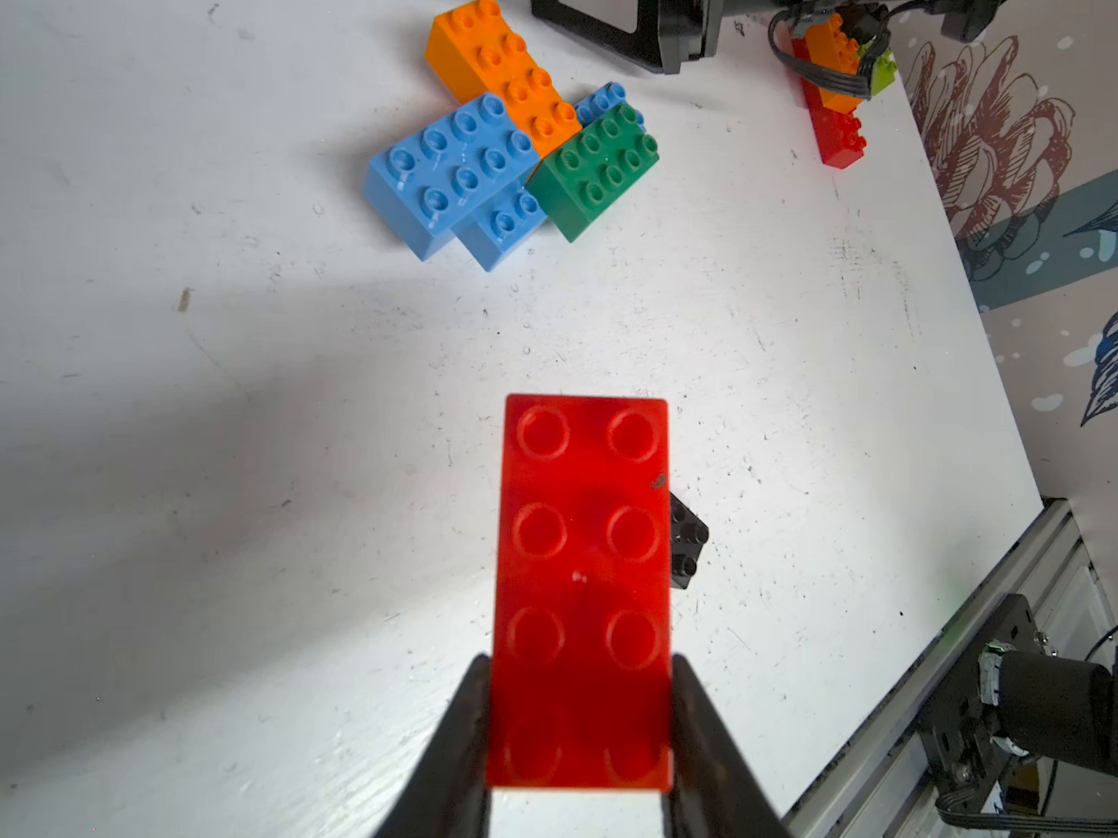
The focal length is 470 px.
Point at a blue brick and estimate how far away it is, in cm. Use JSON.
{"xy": [441, 172], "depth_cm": 18.5}
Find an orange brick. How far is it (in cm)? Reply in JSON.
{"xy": [478, 56], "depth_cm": 20.9}
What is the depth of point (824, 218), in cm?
38.5
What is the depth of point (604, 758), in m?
0.078
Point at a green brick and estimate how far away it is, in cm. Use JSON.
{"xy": [590, 170], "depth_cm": 22.2}
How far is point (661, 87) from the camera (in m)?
0.310
